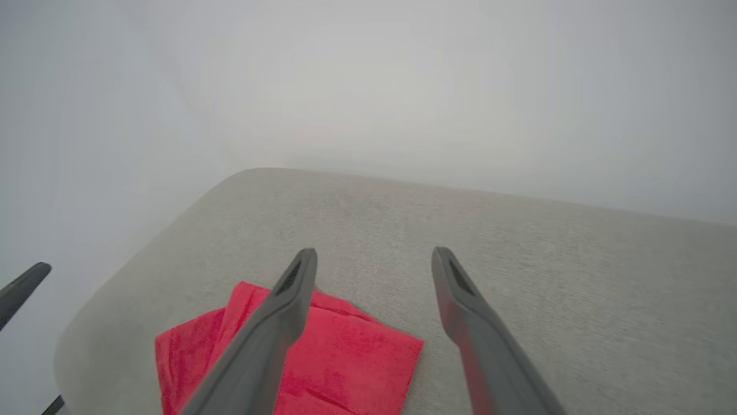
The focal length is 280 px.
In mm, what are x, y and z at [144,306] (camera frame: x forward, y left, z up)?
(416, 335, -153)

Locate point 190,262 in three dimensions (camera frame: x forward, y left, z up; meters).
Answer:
(0.463, 0.291, -0.094)

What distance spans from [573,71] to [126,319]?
74.0cm

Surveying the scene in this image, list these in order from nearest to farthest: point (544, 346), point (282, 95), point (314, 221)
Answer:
1. point (544, 346)
2. point (314, 221)
3. point (282, 95)

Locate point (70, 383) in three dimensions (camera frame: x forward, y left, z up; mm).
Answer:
(381, 428, -257)

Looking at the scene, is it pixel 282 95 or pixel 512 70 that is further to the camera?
pixel 282 95

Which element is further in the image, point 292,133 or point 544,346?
point 292,133

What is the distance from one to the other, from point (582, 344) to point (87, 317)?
2.235ft

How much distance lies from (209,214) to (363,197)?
1.056 feet

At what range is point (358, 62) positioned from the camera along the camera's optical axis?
49.7 centimetres

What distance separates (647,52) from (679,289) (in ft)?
0.937

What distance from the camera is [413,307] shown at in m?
0.301

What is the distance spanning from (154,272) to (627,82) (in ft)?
2.529

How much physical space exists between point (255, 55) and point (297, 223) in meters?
0.379

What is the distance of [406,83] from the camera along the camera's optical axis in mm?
491

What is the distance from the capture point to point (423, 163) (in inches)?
23.52

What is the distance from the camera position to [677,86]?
0.343 metres

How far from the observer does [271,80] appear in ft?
2.000

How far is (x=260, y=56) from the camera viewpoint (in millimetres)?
576

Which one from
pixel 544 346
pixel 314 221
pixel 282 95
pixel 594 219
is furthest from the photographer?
pixel 282 95

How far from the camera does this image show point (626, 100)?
0.378 m

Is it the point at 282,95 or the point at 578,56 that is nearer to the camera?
the point at 578,56

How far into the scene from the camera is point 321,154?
2.327 feet
